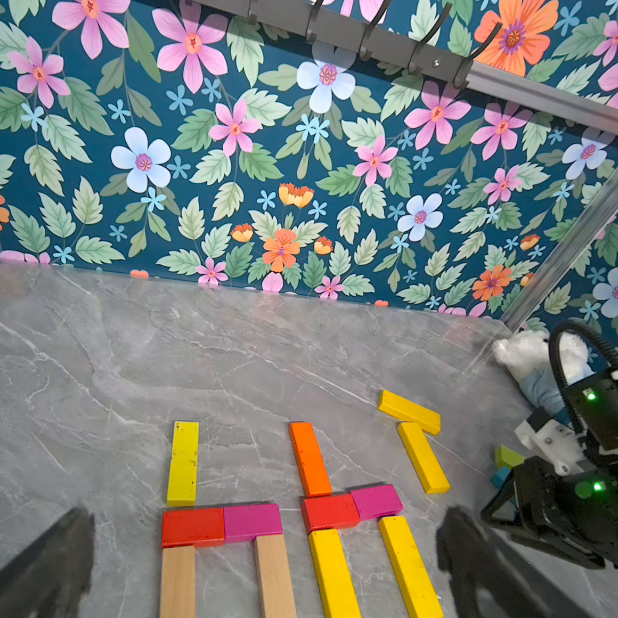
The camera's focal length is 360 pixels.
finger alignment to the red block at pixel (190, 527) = left 8.2 cm, then down 23.9 cm
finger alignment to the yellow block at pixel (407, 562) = right 14.1 cm, then down 29.7 cm
